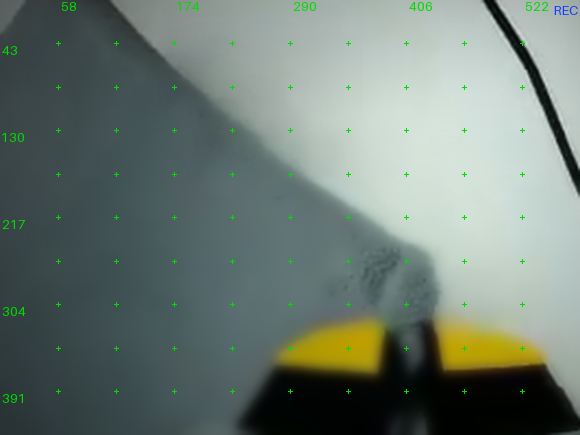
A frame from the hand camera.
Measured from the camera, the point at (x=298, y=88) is 11.5 in away.
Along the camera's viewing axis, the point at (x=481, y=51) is 12.1 in out.
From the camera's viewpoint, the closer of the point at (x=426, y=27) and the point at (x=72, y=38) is the point at (x=72, y=38).
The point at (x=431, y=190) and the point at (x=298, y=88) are 4.4 in apart.
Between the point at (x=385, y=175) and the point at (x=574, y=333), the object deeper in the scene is the point at (x=385, y=175).
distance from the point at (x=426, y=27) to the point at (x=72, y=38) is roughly 10.3 in
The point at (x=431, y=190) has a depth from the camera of 9.4 in.
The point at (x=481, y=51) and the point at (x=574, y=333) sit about 8.8 in from each other.
